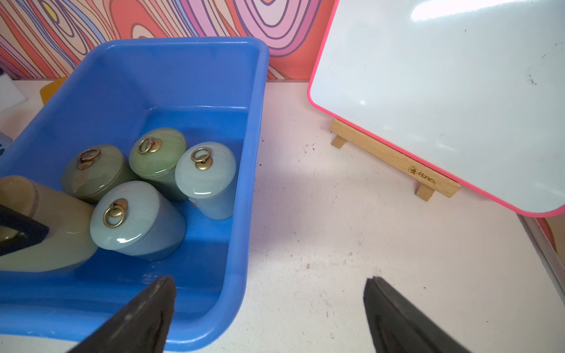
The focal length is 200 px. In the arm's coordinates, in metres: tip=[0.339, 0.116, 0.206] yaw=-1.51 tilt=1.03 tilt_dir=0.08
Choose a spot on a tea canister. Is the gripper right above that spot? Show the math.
Tea canister: pixel (138, 226)
Spot straight below the gripper: (279, 302)
Error right in the picture ≈ -0.159 m
Error up in the picture ≈ 0.067 m
Picture right, in the arm's axes = (cos(yaw), sin(yaw)) = (cos(-1.51), sin(-1.51)) = (0.061, -0.998)
Picture up, in the arm's axes = (-sin(yaw), cos(yaw)) = (0.998, 0.061)
Move = error right * picture right + error up * picture up = -0.159 * (0.061, -0.998) + 0.067 * (0.998, 0.061) = (0.057, 0.163) m
Target = tip + move = (0.339, 0.116) + (0.057, 0.163) = (0.396, 0.279) m
Length of the move = sqrt(0.057^2 + 0.163^2) = 0.173 m
Lined up (within 0.02 m)? 0.173 >= 0.02, so no
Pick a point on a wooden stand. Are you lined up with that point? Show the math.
Wooden stand: pixel (434, 181)
Spot straight below the gripper: (279, 302)
Error right in the picture ≈ 0.221 m
Error up in the picture ≈ 0.137 m
Picture right, in the arm's axes = (cos(yaw), sin(yaw)) = (cos(-1.51), sin(-1.51)) = (0.061, -0.998)
Picture up, in the arm's axes = (-sin(yaw), cos(yaw)) = (0.998, 0.061)
Move = error right * picture right + error up * picture up = 0.221 * (0.061, -0.998) + 0.137 * (0.998, 0.061) = (0.150, -0.212) m
Target = tip + move = (0.339, 0.116) + (0.150, -0.212) = (0.489, -0.096) m
Length of the move = sqrt(0.150^2 + (-0.212)^2) = 0.260 m
Lined up (within 0.02 m)? 0.260 >= 0.02, so no
